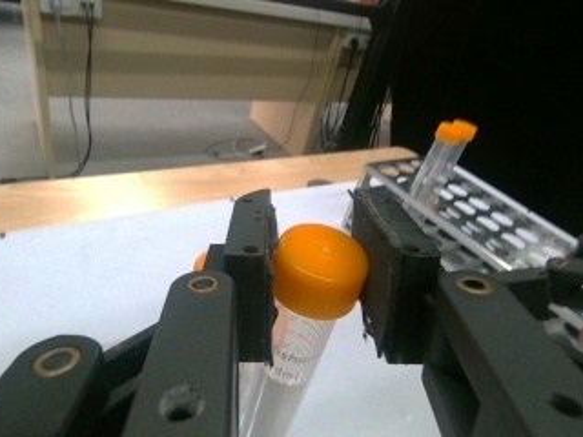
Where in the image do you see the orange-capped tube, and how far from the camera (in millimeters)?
[296, 350], 102 millimeters

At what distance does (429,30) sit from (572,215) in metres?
0.731

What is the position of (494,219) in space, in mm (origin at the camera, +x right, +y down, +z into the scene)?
(171, 1, 342)

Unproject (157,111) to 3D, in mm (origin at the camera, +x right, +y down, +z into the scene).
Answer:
(-772, -613, 2237)

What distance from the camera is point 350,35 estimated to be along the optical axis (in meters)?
1.707

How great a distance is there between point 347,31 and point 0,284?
1717mm

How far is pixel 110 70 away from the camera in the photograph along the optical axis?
1.316 m

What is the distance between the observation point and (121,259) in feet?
0.982

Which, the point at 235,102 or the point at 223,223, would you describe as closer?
the point at 223,223

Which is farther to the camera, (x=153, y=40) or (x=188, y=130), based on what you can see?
(x=188, y=130)

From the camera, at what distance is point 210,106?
97.50 inches

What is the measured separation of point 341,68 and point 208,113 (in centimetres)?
94.0

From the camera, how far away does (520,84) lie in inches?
42.84

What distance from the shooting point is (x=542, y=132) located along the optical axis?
1.059 metres

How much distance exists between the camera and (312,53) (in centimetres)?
166.7

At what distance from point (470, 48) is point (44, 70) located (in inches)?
52.35

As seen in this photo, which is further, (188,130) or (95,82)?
(188,130)

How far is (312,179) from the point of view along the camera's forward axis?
0.527 metres
